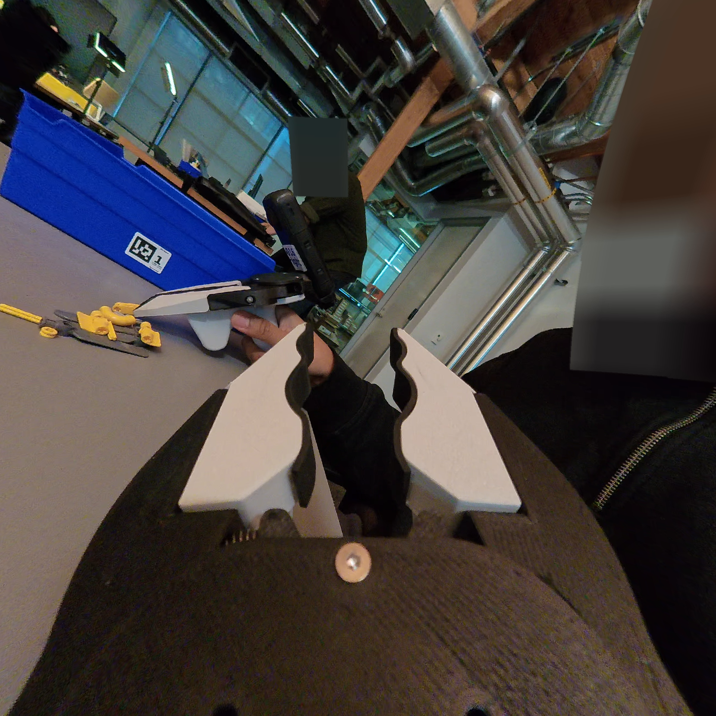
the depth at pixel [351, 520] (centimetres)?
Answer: 36.3 centimeters
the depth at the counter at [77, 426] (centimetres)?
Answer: 15.4 centimeters
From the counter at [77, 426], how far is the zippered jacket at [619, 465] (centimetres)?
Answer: 35.6 centimeters
